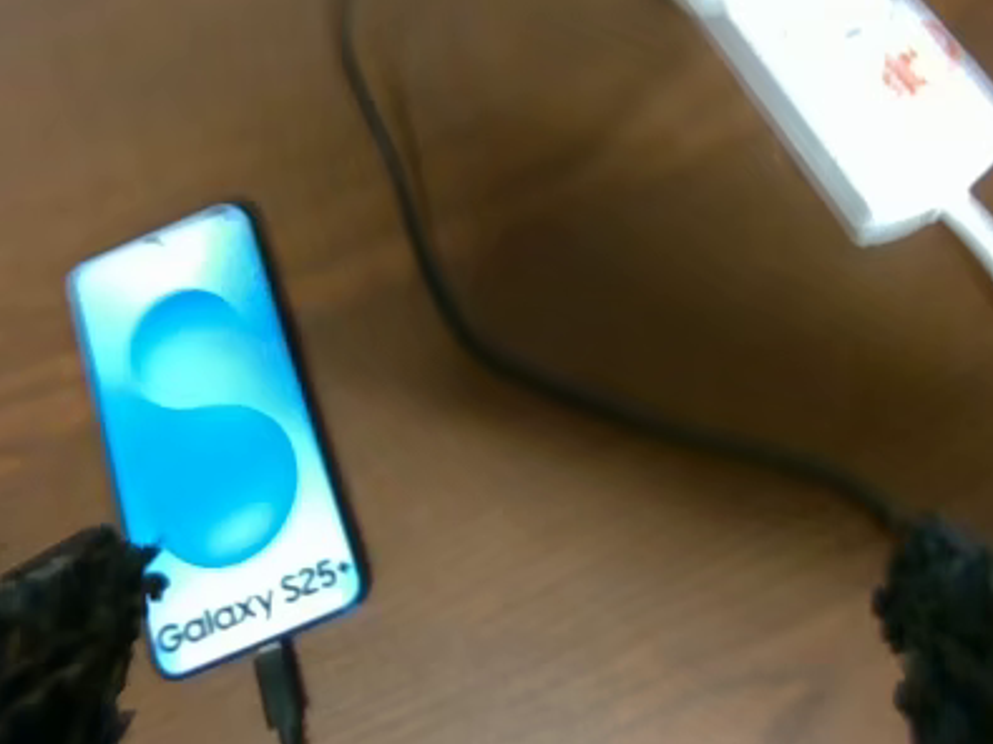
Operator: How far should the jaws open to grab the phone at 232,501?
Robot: Probably around 7.6cm.
